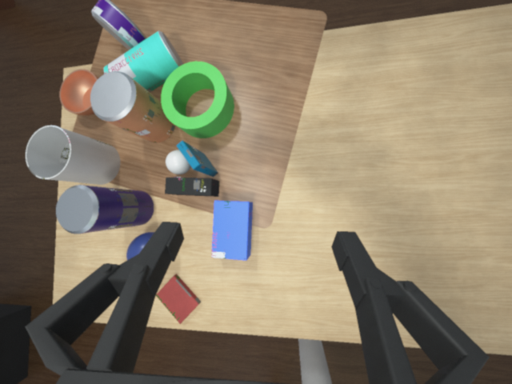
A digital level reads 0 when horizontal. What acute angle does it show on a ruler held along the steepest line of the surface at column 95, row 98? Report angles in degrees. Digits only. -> 0
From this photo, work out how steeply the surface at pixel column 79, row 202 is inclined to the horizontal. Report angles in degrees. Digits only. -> 0
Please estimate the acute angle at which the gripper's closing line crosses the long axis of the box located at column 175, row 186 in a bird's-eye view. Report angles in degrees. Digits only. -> 0
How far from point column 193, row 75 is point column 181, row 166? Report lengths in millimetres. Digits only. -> 156
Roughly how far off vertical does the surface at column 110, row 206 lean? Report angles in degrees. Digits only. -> 0
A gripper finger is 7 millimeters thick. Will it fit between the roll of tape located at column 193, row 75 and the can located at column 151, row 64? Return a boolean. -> True
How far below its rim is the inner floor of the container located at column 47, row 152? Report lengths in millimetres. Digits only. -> 89
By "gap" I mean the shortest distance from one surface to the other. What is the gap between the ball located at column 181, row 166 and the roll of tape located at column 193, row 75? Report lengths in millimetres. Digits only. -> 34
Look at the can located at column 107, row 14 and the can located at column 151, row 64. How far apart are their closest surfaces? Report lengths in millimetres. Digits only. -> 8
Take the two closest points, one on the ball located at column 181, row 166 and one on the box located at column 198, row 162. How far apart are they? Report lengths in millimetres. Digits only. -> 10
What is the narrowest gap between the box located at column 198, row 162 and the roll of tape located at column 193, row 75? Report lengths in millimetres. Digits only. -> 29
